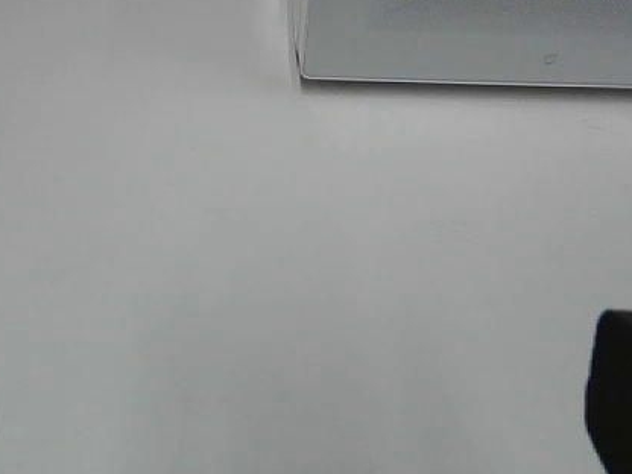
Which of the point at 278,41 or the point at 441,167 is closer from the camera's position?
the point at 441,167

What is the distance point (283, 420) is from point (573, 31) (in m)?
0.311

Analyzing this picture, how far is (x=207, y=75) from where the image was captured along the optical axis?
0.535 m

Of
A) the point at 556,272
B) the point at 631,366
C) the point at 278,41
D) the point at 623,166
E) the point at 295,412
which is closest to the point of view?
the point at 631,366

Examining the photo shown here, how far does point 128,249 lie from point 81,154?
0.283 feet

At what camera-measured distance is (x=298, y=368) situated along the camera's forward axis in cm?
40.3

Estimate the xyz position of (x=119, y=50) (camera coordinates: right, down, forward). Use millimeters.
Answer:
(-146, -138, 545)

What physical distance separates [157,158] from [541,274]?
0.817ft

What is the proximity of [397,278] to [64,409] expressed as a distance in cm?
19.2

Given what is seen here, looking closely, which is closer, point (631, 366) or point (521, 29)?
point (631, 366)

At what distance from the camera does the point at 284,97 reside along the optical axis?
52.6cm

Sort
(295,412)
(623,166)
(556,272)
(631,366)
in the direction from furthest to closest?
(623,166) → (556,272) → (295,412) → (631,366)

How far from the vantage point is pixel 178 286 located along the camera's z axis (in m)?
0.427

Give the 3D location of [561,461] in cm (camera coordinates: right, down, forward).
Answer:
(11.9, 10.9, 38.3)

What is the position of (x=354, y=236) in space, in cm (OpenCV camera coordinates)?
(2.3, -0.1, 45.7)

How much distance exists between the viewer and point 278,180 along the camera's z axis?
0.480 m

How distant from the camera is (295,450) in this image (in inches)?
14.81

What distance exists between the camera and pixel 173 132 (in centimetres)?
49.9

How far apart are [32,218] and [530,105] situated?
1.132ft

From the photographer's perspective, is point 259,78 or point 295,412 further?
point 259,78

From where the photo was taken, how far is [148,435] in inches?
14.76

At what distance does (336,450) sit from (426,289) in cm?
10.8

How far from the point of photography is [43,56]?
1.761 feet
